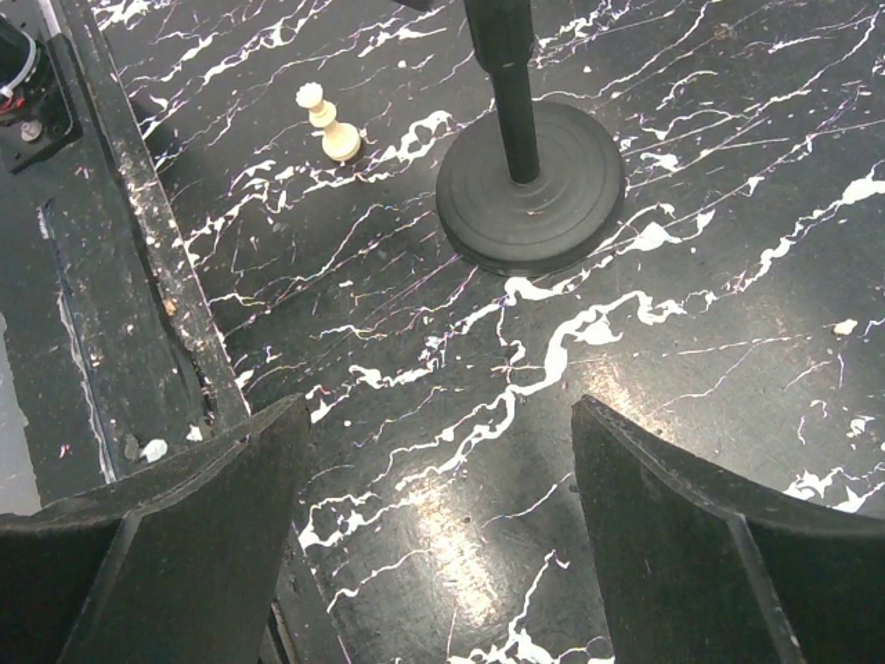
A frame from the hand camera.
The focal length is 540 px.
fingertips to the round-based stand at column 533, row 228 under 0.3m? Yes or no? yes
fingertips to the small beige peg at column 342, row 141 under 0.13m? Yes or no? no
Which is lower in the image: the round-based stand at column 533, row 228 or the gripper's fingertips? the gripper's fingertips
